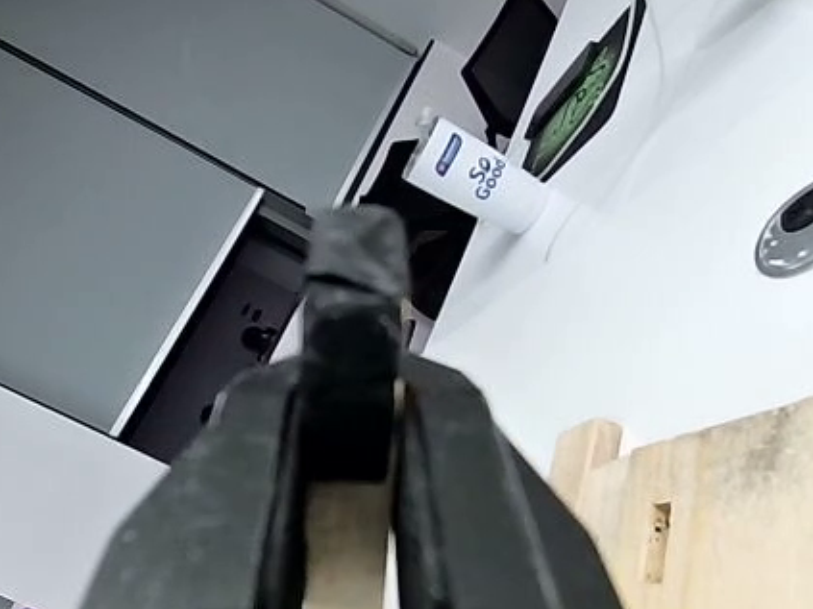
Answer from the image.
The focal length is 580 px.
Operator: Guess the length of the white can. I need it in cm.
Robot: around 16.9 centimetres
